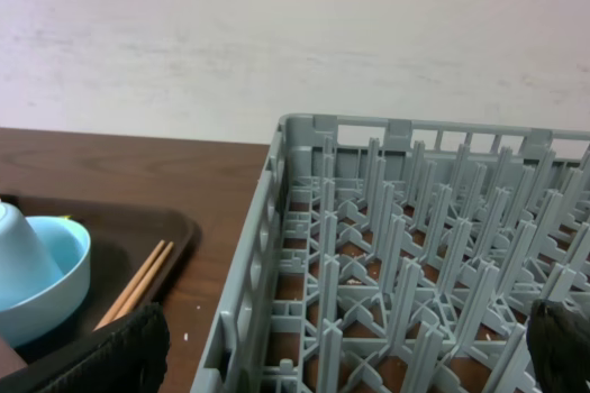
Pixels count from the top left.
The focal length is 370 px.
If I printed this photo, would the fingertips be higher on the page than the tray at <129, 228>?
no

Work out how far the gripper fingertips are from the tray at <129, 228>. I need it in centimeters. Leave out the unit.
36.7

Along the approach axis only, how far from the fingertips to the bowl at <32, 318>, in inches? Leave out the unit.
4.8

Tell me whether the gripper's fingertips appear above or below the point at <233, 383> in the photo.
above

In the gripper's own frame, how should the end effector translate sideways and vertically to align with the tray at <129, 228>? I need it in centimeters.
left: 22.5, down: 11.6

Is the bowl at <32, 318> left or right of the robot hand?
left

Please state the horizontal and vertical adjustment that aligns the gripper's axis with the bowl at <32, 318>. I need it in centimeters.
left: 21.6, down: 10.9

